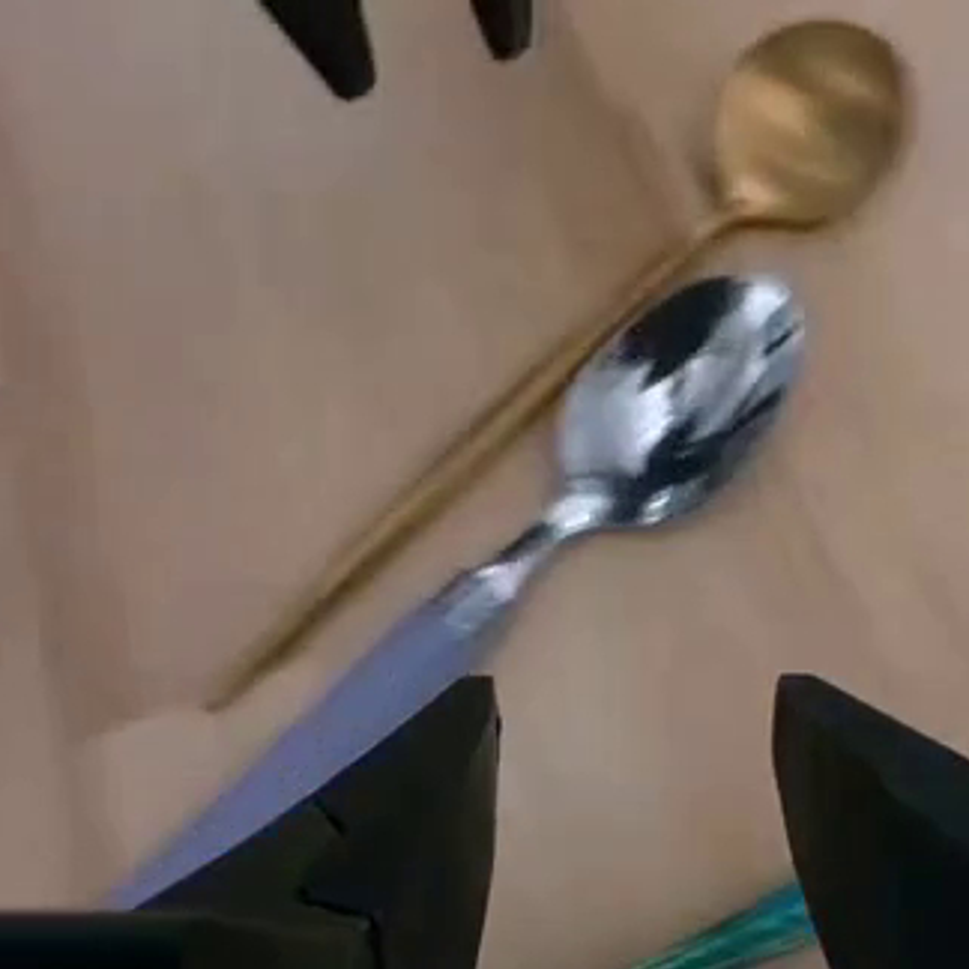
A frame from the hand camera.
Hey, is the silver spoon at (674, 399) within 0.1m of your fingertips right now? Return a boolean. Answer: true
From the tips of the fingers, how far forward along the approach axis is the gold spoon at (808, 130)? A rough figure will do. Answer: 4in
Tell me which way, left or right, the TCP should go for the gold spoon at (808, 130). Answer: right
